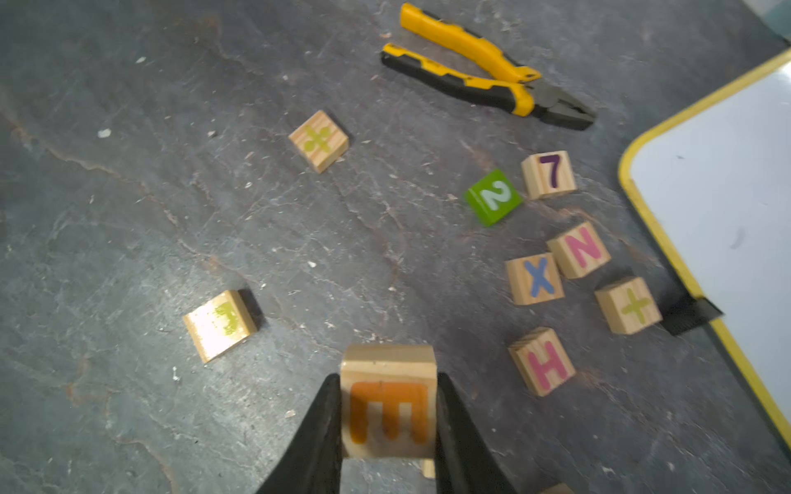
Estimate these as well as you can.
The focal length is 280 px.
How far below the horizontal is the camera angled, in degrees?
roughly 78°

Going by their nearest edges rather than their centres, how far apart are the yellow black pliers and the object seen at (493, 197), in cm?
roughly 5.4cm

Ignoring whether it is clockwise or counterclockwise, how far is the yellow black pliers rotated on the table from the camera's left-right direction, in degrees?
roughly 23°

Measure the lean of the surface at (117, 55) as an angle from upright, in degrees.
roughly 90°

